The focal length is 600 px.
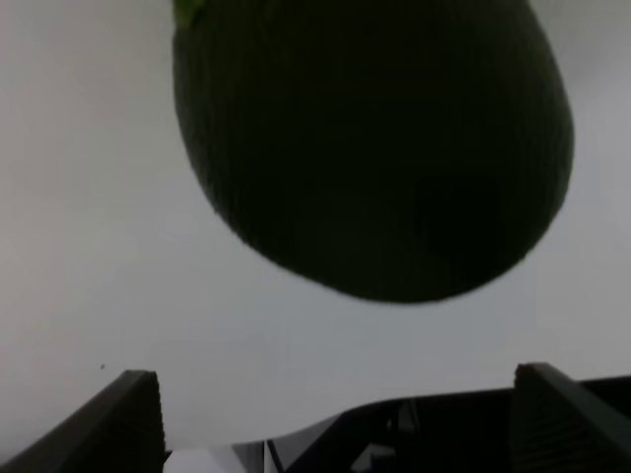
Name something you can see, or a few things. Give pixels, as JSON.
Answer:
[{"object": "avocado", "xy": [375, 148]}]

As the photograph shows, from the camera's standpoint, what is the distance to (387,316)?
22.5 centimetres

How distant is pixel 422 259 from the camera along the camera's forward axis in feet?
0.351

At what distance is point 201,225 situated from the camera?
0.187 metres

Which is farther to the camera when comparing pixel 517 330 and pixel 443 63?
pixel 517 330

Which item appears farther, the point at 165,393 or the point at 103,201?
the point at 103,201

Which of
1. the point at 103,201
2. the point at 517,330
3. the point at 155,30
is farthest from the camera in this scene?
the point at 517,330

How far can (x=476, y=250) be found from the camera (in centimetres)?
10.8

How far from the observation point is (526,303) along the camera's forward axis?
221 mm

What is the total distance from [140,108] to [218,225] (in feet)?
0.151

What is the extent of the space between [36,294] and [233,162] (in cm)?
14.4

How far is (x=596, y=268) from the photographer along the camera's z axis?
8.13 inches

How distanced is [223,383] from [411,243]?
175 millimetres

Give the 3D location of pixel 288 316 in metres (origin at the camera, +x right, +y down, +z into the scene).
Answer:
(-0.012, 0.029, 0.225)

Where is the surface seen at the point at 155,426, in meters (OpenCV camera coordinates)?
(-0.030, 0.033, 0.108)

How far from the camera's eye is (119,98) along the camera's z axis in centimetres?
15.2

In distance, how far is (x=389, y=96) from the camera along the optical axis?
3.46 inches

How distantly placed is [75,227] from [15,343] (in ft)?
0.242
